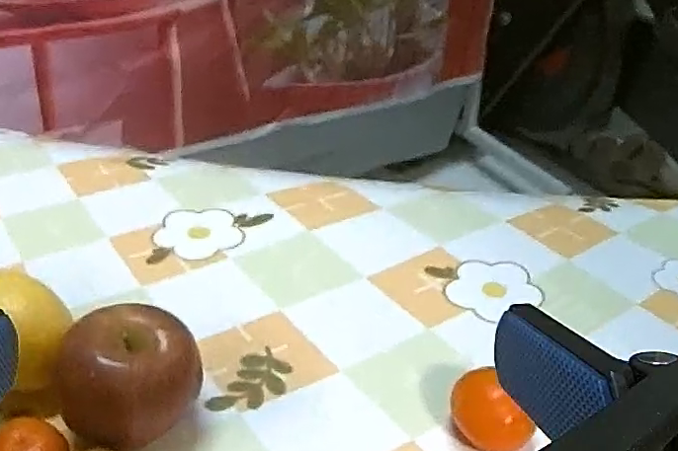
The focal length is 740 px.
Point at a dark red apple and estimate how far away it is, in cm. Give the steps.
Location: (127, 373)
Edge pixels: (55, 377), (202, 377)
Span in the image = 202 - 55 = 147 px
Physical span ~ 6.1 cm
Distance from the camera = focal length * physical span / span in the image = 740 * 6.1 / 147 = 30.7 cm
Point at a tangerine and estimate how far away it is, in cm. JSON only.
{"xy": [29, 449], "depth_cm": 27.4}
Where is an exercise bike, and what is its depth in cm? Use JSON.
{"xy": [599, 26], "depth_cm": 117.6}
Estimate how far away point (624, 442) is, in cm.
6.7
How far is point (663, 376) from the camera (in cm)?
8.0
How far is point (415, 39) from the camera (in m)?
1.243
